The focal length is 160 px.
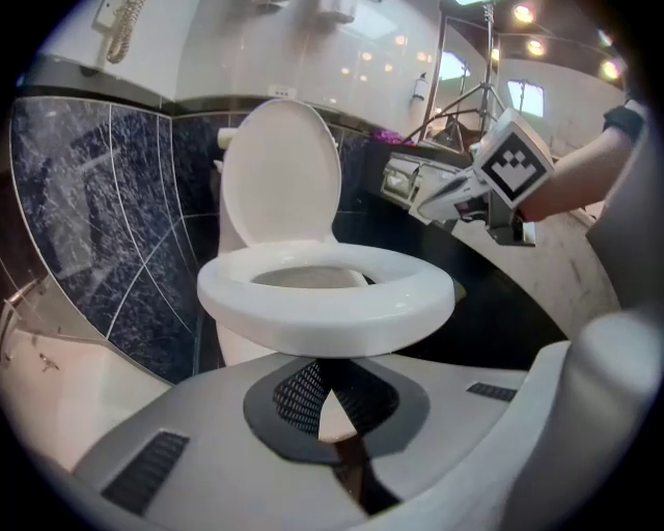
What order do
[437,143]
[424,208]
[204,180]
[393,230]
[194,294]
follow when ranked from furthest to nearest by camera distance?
[393,230] > [437,143] > [194,294] > [204,180] > [424,208]

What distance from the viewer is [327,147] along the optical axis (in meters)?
0.42

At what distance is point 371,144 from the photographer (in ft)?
1.98

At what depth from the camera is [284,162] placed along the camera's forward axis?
1.309 ft

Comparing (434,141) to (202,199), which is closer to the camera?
(202,199)

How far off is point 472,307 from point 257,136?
1.05 metres

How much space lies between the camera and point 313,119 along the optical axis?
36.7 centimetres

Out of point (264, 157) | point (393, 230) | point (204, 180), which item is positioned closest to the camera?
point (264, 157)

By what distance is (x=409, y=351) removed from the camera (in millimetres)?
703

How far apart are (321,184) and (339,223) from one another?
1.353 ft

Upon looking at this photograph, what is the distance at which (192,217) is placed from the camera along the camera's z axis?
541 millimetres

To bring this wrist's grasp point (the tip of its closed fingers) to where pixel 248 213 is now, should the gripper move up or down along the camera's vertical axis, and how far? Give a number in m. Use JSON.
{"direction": "up", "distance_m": 0.198}

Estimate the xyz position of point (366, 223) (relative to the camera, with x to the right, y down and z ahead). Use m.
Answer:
(0.231, -0.247, 0.940)

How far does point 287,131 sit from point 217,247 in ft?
2.00

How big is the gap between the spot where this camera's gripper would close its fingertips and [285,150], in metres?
0.49

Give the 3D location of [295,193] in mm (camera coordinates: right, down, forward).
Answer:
(-104, -213, 449)

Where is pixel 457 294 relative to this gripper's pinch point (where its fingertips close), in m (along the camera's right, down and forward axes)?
(0.604, 0.095, 0.515)

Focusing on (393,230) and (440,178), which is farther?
(393,230)

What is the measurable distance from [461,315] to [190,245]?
1.36m

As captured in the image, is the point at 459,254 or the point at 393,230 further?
the point at 393,230

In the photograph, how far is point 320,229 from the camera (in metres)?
0.53

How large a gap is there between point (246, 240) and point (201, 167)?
1.279ft

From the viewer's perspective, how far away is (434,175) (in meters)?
0.40

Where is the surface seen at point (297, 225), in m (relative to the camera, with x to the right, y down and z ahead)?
(-0.103, -0.121, 0.490)

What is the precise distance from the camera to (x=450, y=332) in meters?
0.67

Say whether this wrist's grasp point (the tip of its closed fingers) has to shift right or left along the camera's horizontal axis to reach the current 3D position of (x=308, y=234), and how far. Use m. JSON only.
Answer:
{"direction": "left", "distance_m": 0.078}

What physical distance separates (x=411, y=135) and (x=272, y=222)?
650 mm
